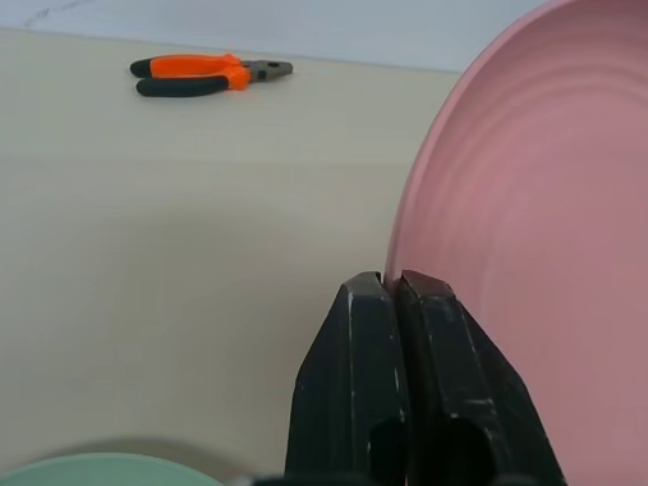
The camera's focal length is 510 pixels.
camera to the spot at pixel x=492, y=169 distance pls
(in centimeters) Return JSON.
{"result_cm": 13.7}
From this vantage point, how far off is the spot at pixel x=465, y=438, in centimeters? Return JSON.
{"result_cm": 6.2}
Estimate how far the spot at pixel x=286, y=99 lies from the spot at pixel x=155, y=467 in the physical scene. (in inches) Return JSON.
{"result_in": 13.7}
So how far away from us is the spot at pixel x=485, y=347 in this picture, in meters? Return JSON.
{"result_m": 0.072}
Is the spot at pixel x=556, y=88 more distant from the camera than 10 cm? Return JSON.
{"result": true}
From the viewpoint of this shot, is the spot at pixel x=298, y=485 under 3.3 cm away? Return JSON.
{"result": false}
